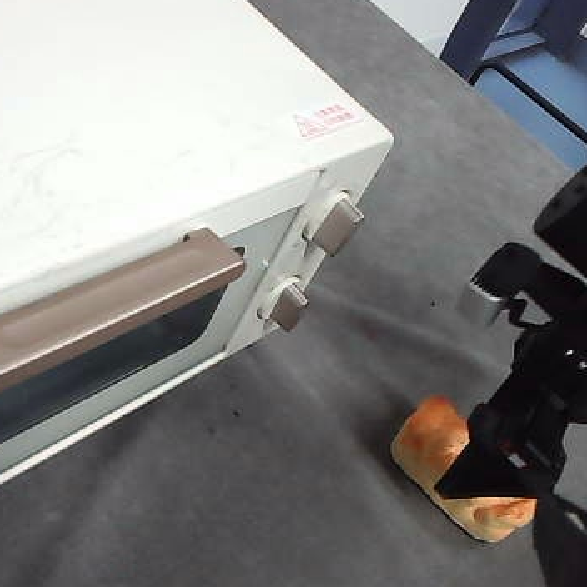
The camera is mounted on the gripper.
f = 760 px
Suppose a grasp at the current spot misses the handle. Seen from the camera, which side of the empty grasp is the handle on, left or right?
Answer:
Left
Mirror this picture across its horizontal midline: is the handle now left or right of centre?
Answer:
Left
